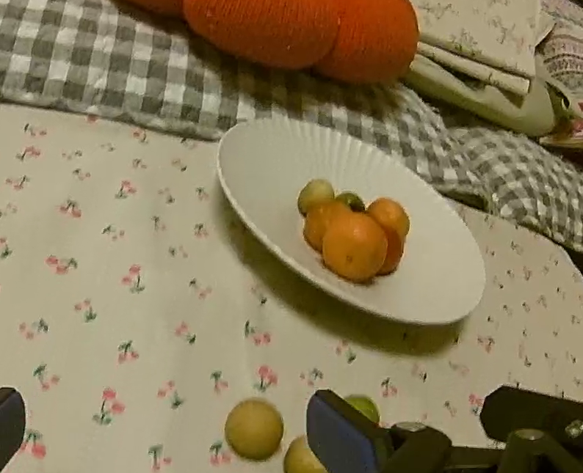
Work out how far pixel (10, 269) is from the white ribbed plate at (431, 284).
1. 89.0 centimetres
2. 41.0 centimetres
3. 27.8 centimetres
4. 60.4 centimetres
3
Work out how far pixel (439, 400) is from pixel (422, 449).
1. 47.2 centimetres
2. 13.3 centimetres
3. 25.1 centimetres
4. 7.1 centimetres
3
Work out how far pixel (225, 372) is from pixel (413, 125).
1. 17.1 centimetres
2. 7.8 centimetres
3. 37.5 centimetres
3
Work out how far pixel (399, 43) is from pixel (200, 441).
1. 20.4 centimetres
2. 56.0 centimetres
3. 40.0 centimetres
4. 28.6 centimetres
3
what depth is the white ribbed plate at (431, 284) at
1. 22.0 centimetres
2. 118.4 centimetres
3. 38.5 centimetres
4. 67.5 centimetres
3
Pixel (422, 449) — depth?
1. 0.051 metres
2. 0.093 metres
2
